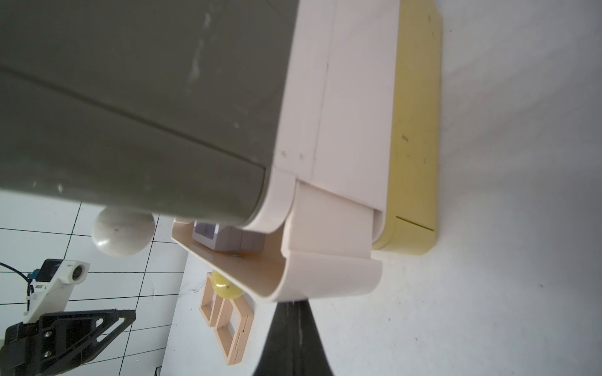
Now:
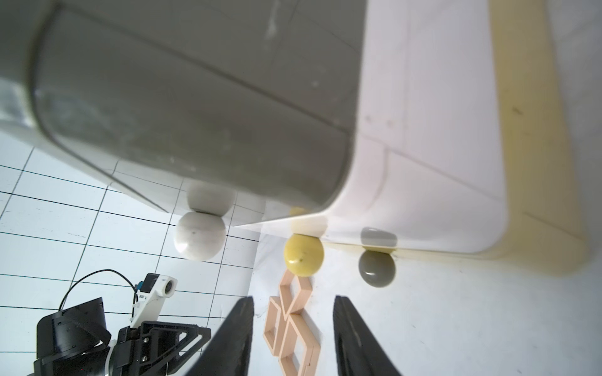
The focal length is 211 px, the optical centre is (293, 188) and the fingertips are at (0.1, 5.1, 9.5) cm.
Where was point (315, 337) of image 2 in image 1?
[249, 307]
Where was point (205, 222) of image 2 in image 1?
[130, 218]
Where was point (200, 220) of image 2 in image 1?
[124, 216]
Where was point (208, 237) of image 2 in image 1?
[134, 233]
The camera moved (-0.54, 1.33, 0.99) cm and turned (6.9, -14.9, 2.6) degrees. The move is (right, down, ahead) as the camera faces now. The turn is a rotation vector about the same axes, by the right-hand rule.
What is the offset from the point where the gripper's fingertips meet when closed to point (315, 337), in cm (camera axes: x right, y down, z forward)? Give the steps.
Match in image 1: (249, 307)
Lens distortion: small
With the camera's turn undone = (249, 307) rotated by (-6.9, 14.9, -2.6) degrees = (310, 341)
Parallax in x = 310 − 315 = -5 px, too small to triangulate
Depth by eye ≈ 28.8 cm
Right of the camera ≈ 3.0 cm
Down from the camera ≈ 19.1 cm
Offset = (right, down, depth) − fingertips = (3.0, 19.1, 28.8) − (0.1, 5.1, 9.5) = (2.9, 14.0, 19.3) cm
Between the fingers? no
